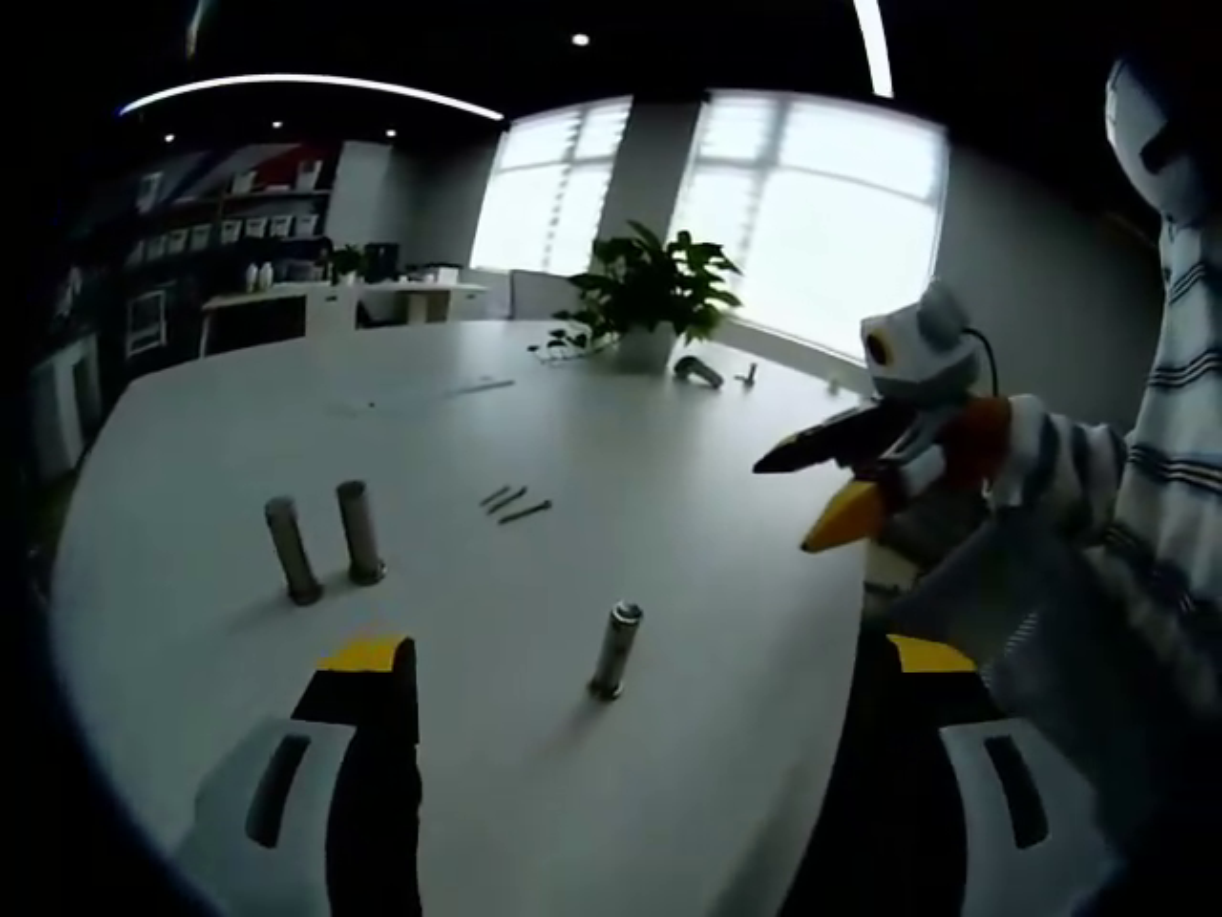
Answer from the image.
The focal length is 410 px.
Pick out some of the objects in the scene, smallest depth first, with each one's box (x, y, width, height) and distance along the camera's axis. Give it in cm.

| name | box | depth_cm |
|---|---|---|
| metal cylinder | [588, 602, 55, 99] | 16.3 |
| metal cylinder | [336, 480, 50, 106] | 20.4 |
| green potted plant | [546, 222, 195, 151] | 87.8 |
| white container | [615, 323, 63, 51] | 93.0 |
| white desk | [200, 281, 287, 76] | 198.5 |
| green potted plant | [330, 245, 35, 40] | 221.8 |

